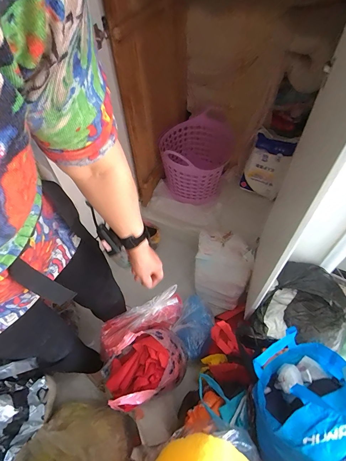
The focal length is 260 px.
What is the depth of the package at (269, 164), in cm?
144.6
